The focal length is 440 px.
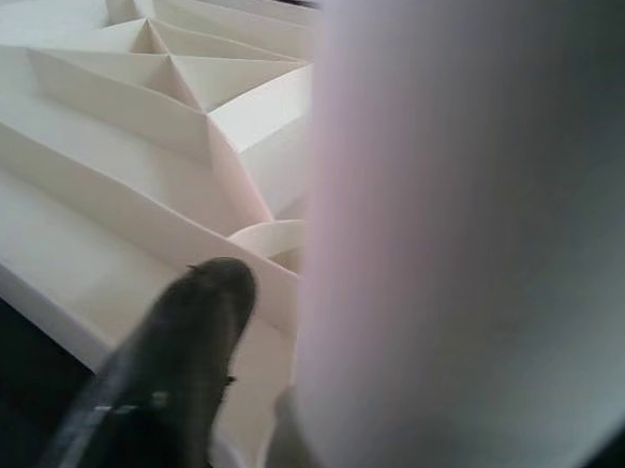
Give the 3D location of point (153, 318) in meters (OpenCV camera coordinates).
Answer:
(-0.027, 0.014, 0.074)

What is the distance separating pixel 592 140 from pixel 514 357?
0.03 meters

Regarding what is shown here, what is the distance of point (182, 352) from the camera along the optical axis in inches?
2.55

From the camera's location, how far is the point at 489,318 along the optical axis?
6.0 centimetres

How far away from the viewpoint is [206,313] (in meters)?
0.07

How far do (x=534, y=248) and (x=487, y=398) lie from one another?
24 mm

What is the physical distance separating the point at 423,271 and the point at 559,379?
2.5cm

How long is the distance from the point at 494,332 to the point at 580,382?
0.56 inches

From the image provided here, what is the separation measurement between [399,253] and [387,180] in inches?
0.41

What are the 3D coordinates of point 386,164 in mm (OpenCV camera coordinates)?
(10, -10, 62)

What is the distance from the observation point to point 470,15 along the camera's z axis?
0.06m

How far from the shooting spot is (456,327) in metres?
0.06

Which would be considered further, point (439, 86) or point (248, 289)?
point (248, 289)

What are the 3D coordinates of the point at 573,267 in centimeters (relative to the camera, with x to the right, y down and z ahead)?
(4.0, 0.5, 6.7)

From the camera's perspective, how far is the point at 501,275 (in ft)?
0.19

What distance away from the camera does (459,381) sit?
0.07 metres

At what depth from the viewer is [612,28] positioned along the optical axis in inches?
1.69

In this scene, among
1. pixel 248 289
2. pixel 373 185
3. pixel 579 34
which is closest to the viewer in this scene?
pixel 579 34

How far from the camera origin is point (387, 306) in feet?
0.24

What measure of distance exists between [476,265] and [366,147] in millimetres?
25

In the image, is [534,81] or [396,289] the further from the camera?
[396,289]

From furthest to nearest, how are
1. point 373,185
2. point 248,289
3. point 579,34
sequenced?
point 248,289
point 373,185
point 579,34

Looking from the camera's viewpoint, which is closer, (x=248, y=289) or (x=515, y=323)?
(x=515, y=323)
